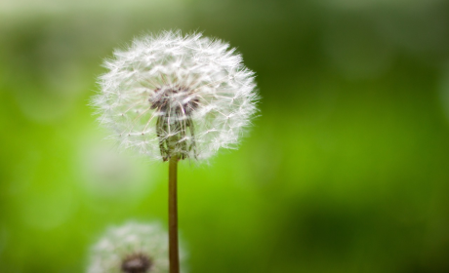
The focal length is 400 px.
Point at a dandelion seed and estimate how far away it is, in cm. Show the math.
Pixel: (177, 96)
Edges: (97, 96), (257, 97)
Size in pixels = √((257 - 97)² + (97 - 96)²) = 160 px
Actual size ≈ 4.4 cm
Distance from the camera = focal length × actual size / size in pixels = 400 × 4.4 / 160 = 11.0 cm
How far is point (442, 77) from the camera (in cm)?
14.6
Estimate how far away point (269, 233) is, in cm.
14.9
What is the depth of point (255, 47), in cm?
15.2
